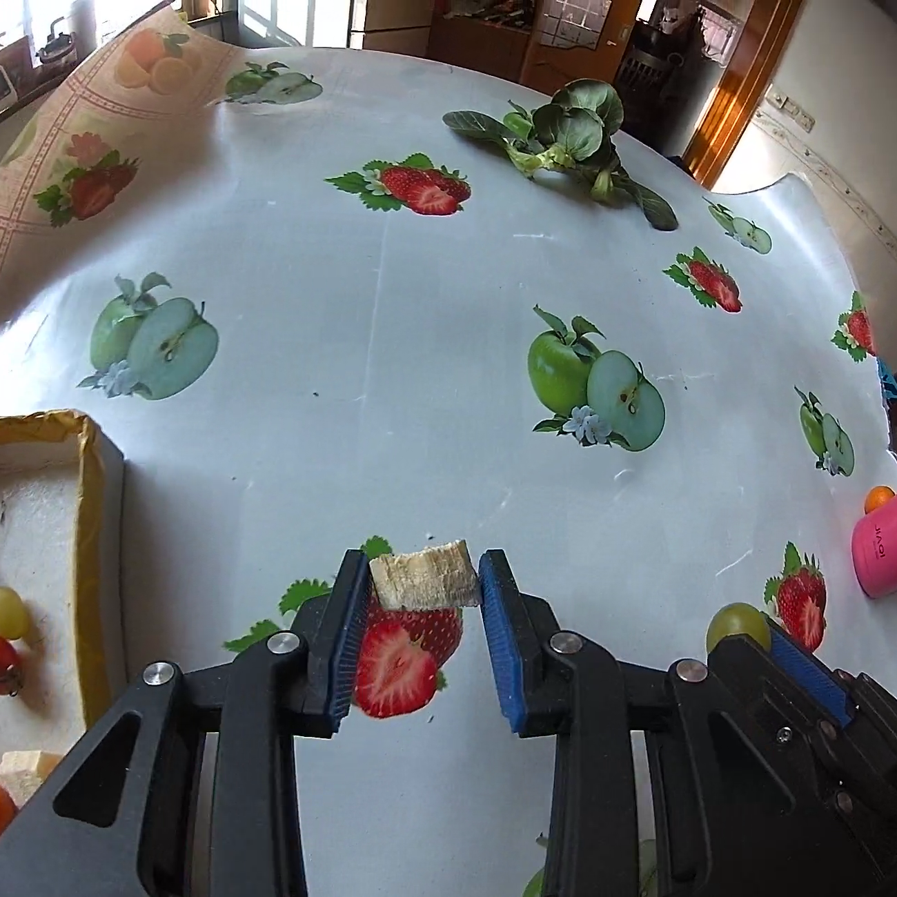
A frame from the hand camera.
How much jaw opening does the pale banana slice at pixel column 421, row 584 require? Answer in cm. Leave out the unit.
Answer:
1.6
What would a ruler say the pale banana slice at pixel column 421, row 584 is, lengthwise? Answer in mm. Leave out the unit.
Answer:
26
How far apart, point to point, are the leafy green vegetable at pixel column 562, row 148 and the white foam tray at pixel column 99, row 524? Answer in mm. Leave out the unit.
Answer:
377
